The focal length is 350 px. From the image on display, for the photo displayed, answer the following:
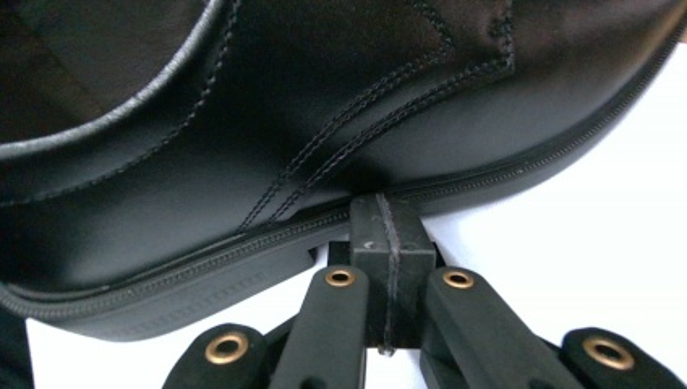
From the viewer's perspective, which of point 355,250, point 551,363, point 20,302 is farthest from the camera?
point 20,302

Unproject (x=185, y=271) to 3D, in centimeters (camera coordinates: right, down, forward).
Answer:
(-3.9, 1.9, 8.6)

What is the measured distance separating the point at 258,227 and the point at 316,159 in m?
0.023

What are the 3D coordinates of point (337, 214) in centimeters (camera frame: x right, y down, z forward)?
(-0.1, 0.5, 9.7)

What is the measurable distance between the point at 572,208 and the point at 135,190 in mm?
137

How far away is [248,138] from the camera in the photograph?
3.40 inches

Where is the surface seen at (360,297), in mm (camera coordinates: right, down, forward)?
(3, 19, 65)

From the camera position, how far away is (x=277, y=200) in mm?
85

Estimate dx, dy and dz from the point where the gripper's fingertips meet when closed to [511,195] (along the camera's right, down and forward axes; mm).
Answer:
(50, -8, 10)

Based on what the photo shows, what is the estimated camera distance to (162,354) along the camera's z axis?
4.55 inches

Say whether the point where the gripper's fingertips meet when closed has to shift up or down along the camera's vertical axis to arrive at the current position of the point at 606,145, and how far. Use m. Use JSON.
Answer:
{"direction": "up", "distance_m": 0.028}

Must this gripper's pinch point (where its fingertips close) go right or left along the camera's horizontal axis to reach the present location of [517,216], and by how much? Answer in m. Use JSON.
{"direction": "right", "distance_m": 0.054}

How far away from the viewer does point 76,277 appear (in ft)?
0.330

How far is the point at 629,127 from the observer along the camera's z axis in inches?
5.35

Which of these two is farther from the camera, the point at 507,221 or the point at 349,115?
the point at 507,221

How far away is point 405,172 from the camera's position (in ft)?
0.311

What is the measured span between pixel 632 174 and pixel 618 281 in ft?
0.140

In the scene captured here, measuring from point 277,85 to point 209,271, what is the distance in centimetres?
4.9

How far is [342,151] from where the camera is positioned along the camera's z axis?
9.7 cm

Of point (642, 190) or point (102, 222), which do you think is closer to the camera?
point (102, 222)

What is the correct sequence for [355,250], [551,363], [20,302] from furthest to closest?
1. [20,302]
2. [355,250]
3. [551,363]

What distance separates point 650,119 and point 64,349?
237 mm

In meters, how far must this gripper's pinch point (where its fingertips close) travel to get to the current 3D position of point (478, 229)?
0.039

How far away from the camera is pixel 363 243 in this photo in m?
0.077

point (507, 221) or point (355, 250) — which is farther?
point (507, 221)

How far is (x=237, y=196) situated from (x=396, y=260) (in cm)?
4.8

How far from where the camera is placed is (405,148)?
105 mm
